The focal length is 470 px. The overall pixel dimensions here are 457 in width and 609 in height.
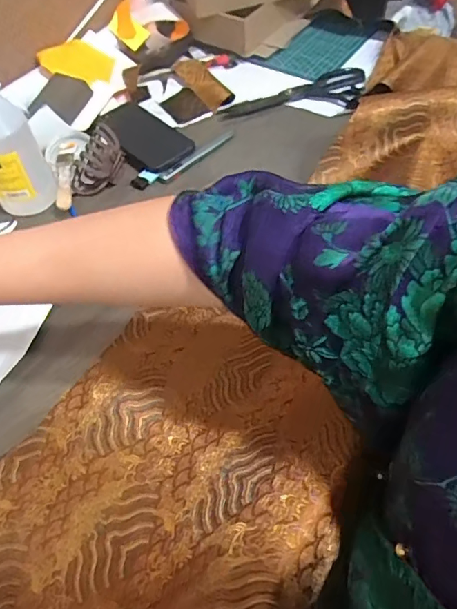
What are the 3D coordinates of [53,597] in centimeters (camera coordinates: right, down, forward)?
(-13.8, 23.2, 37.0)

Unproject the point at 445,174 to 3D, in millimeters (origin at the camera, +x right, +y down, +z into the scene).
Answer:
(266, -159, 572)

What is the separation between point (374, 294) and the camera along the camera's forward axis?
253 millimetres

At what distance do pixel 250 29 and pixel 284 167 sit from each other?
0.913ft

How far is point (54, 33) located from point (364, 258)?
76.2cm

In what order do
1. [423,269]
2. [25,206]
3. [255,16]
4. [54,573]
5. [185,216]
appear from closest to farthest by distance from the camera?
[423,269], [185,216], [54,573], [25,206], [255,16]

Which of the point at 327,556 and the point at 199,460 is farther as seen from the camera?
the point at 199,460

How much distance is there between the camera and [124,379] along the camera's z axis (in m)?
0.48

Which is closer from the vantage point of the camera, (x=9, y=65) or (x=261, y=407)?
(x=261, y=407)

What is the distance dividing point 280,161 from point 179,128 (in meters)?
0.17

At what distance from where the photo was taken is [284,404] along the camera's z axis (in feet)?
1.37

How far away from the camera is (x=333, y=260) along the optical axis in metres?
0.26

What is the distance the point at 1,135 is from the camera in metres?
0.54

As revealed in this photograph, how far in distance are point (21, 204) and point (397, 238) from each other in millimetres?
521

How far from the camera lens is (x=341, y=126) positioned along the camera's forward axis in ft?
2.27

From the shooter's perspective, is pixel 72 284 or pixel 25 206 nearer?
pixel 72 284

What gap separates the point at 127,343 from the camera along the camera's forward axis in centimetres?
50.2

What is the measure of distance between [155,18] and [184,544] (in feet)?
2.70

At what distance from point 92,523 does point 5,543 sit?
0.243 feet

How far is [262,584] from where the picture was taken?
31.0cm

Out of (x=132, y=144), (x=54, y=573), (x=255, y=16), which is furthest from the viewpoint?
(x=255, y=16)

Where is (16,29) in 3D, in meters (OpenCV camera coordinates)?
(-0.332, -0.431, 0.732)

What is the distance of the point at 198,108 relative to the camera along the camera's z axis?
74.2 centimetres
